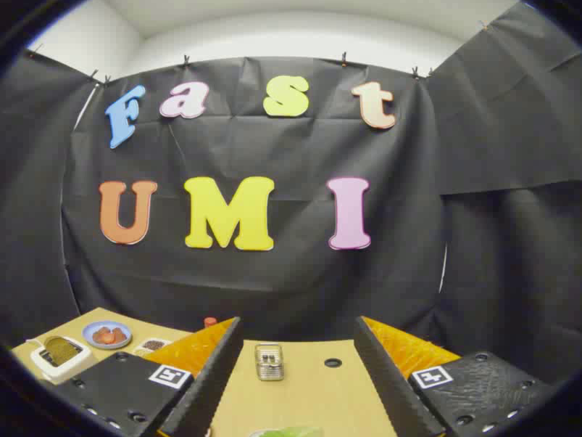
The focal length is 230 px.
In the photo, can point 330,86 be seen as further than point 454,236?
Yes

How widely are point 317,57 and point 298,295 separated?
1.20 meters

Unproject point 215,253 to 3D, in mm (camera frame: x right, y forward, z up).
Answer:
(-289, 851, -153)

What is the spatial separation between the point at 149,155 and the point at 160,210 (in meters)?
0.28

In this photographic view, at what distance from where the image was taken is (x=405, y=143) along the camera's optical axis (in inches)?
32.85

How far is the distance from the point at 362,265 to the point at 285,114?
29.57 inches

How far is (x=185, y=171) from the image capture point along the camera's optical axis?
84.0cm

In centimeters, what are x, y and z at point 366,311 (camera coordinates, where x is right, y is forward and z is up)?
(30.5, 86.3, -44.2)

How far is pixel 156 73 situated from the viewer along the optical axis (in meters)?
0.81

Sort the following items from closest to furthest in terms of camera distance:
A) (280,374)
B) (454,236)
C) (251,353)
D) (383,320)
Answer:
(280,374)
(251,353)
(454,236)
(383,320)

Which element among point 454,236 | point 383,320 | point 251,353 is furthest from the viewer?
point 383,320

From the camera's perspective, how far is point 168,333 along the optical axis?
0.68 metres

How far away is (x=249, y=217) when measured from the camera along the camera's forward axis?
0.86 metres

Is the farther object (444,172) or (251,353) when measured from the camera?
(444,172)

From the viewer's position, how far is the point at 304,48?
82.4 centimetres

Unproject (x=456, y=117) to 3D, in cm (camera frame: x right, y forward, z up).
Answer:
(65.9, 67.9, 47.0)

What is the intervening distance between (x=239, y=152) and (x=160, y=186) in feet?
1.19

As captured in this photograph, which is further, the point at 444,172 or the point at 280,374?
the point at 444,172

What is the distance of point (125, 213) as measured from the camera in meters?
0.81

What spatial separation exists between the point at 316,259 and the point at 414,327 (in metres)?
0.59

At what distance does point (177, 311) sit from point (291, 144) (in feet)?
2.97

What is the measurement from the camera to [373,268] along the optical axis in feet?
2.83

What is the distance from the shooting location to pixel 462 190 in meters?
0.70
